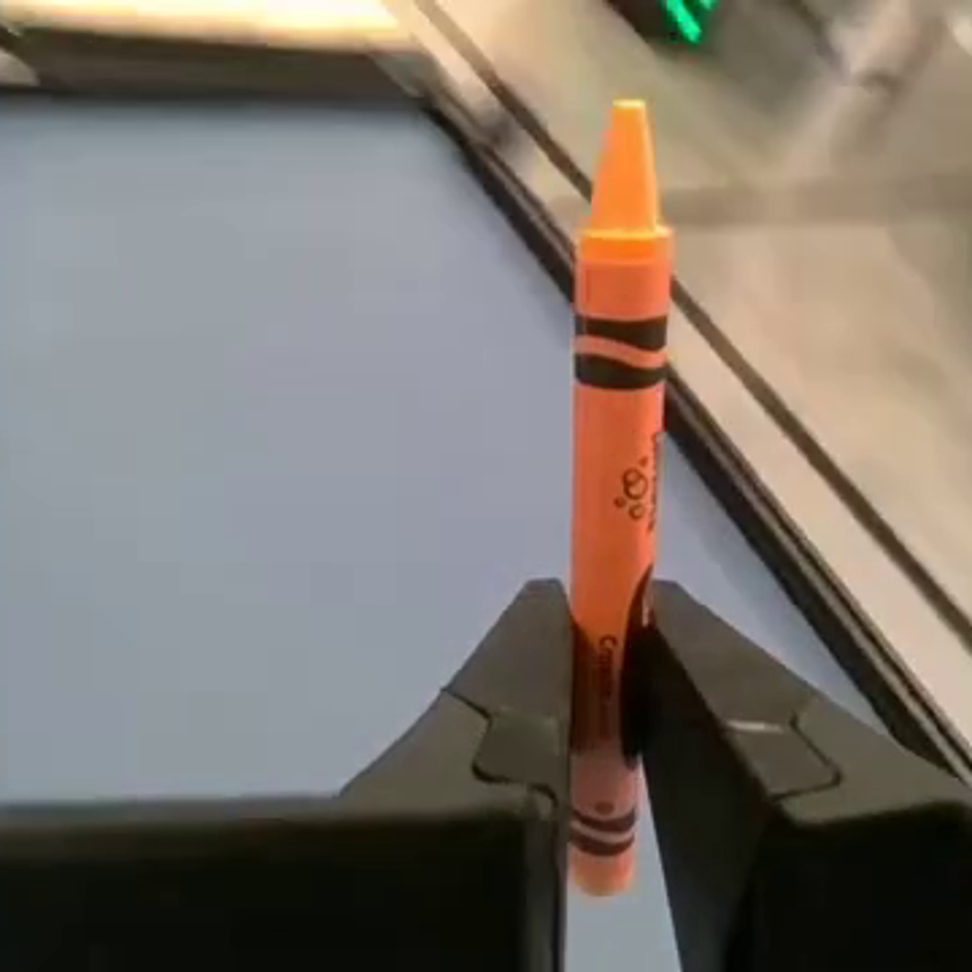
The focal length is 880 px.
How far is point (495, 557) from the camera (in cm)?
41.6
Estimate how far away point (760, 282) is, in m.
2.43
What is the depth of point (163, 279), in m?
0.47
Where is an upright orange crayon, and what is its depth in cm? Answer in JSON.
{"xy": [614, 406], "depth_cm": 8.8}
